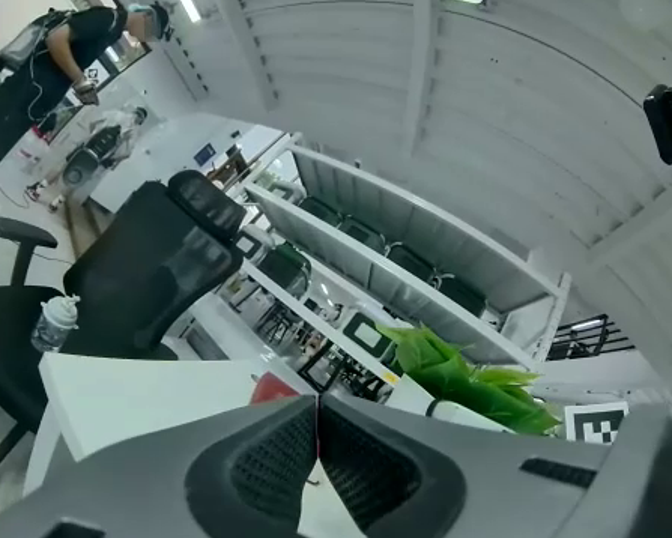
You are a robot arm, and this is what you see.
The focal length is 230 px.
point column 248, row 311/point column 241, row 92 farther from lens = point column 248, row 311
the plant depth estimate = 0.19 m
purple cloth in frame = false
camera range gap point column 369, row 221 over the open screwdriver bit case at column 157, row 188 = not visible
